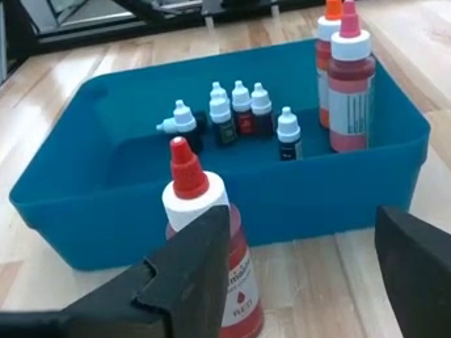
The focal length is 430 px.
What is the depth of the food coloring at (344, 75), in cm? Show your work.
Actual span ~ 3.3 cm
Opposite edges: (328, 75), (374, 75)
Span in pixels = 374 - 328 = 46 px
Distance = focal length * actual span / span in pixels = 430 * 3.3 / 46 = 30.8 cm
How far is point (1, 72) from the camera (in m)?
0.628
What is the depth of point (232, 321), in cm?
21.0
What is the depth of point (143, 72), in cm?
39.1
